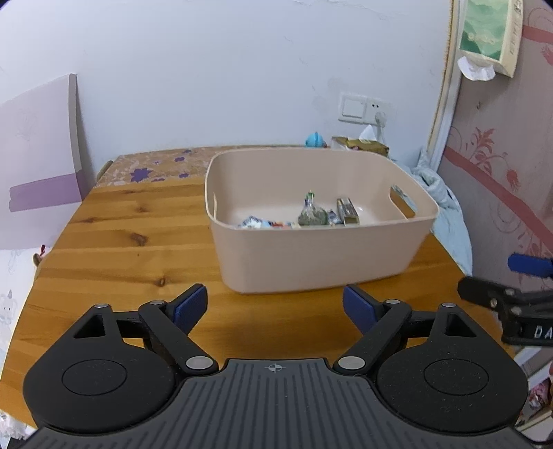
Q: How far is the dark narrow box at pixel (347, 210) located from the wooden table at pixel (114, 241)? Answer in a sentence.
A: The dark narrow box at pixel (347, 210) and the wooden table at pixel (114, 241) sit about 15.5 in from each other.
Q: Is point (319, 128) at a shallower depth than the wooden table at pixel (114, 241)? Write 1 for yes and 0 for no.
A: 0
Q: Which is nearer in depth, point (456, 95) or the dark narrow box at pixel (347, 210)? Answer in a sentence.
A: Between the dark narrow box at pixel (347, 210) and point (456, 95), the nearer to the camera turns out to be the dark narrow box at pixel (347, 210).
Q: Which is nearer in depth, point (97, 96) or point (374, 318)? Answer in a sentence.
A: The nearer to the camera, of point (97, 96) and point (374, 318), is point (374, 318).
Q: Which is farther out, point (158, 265) or point (431, 174)? Answer in a sentence.
A: Between point (158, 265) and point (431, 174), the more distant from the lens is point (431, 174).
Q: Camera distance of point (166, 29)? Answer in a sentence.
A: Point (166, 29) is at a depth of 19.0 in.
